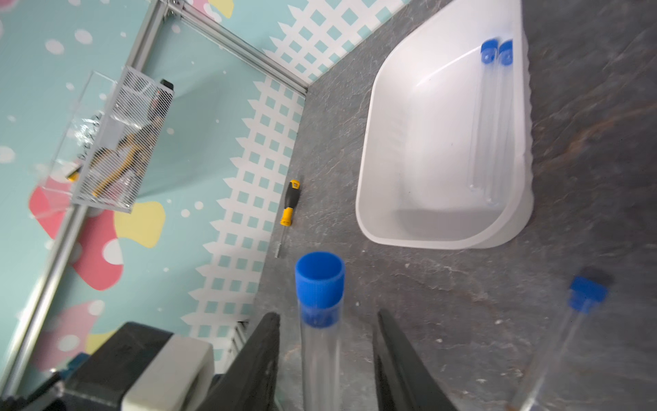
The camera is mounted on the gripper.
Tell me the distance from the viewpoint to the spot at pixel <467, 389>.
(1) 7.9in
(2) 3.7in
(1) 7.9in
Compute the norm of the vector from the spot at pixel <98, 28> to the white tub near <391, 142>.
(1) 27.9in
(2) 16.0in
(1) 27.9in
I want to know how far the spot at pixel <209, 82> is from the camera.
(1) 87.9in
(2) 25.7in
(3) 47.5in
(4) 162.6in
(2) 25.7in
What's nearer the camera in this picture, the white tub near <391, 142> or the spot at pixel <500, 70>?
(1) the spot at pixel <500, 70>
(2) the white tub near <391, 142>
(1) the spot at pixel <500, 70>
camera to the spot at pixel <402, 25> longer than camera to the spot at pixel <98, 28>?
(1) Yes
(2) No
(2) No
Looking at this photo, what's the depth of the spot at pixel <263, 34>?
(1) 25.4in
(2) 7.0in
(3) 10.8in
(4) 16.6in
(1) 25.4in
Where along the depth axis is the spot at pixel <355, 179>, counting from the camera?
(1) 16.1in
(2) 24.7in
(1) 16.1in
How far is the spot at pixel <355, 179> to the spot at pixel <209, 82>?
(1) 20.8in
(2) 13.5in
(1) 20.8in
